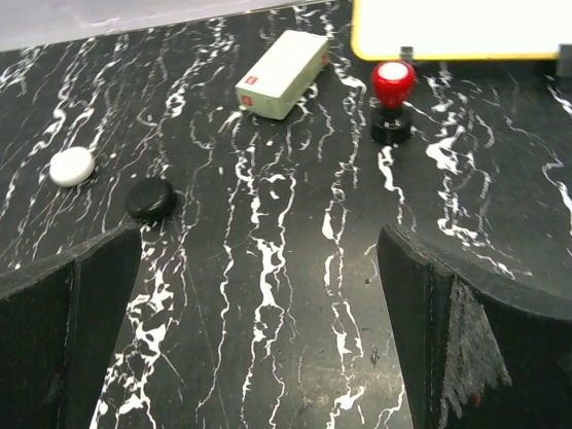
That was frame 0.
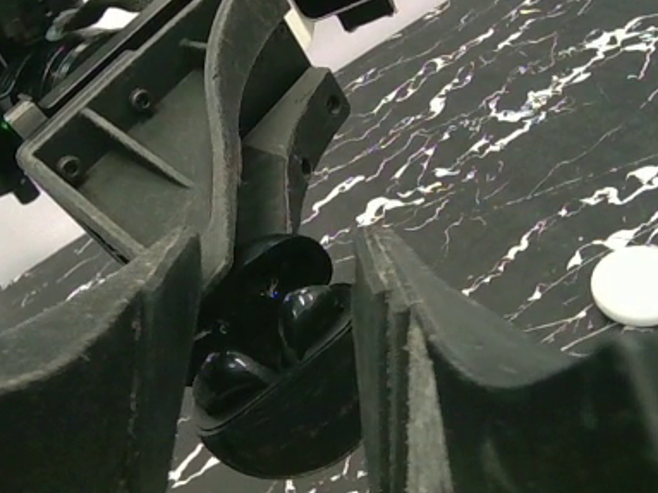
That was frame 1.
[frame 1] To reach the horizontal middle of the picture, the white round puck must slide left.
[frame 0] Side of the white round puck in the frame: left.
